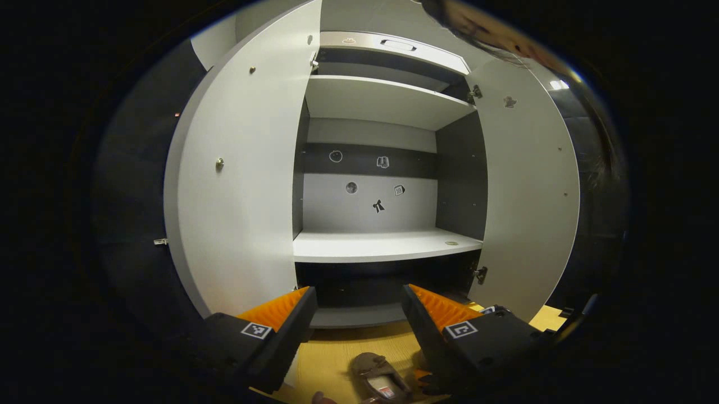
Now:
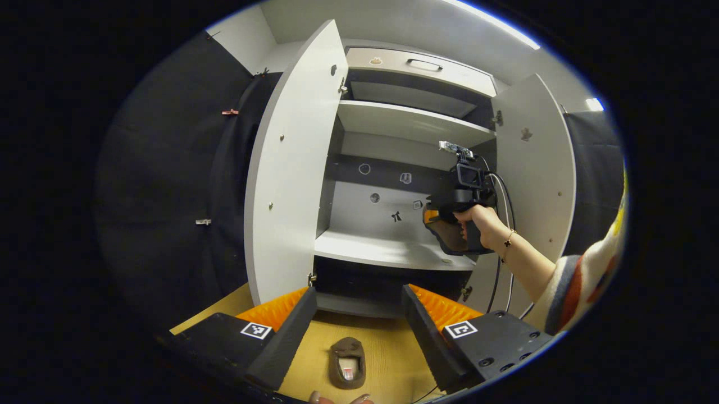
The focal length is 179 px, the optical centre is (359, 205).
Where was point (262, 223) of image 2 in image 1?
[209, 200]
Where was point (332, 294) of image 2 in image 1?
[324, 307]
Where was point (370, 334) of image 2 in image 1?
[386, 345]
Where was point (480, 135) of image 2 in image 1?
[459, 109]
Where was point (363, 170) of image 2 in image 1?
[334, 158]
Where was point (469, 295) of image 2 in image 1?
[484, 276]
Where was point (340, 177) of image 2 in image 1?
[308, 168]
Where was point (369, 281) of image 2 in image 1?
[363, 284]
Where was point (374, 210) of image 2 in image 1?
[353, 201]
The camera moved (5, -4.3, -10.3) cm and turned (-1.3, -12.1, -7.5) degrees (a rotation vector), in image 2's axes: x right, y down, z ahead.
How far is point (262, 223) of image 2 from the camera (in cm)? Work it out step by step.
Match in image 1: (209, 200)
Lens distortion: too large to triangulate
Estimated depth ≈ 20.5 cm
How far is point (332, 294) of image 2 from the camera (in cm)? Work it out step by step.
Match in image 1: (324, 307)
Lens distortion: too large to triangulate
Estimated depth ≈ 51.4 cm
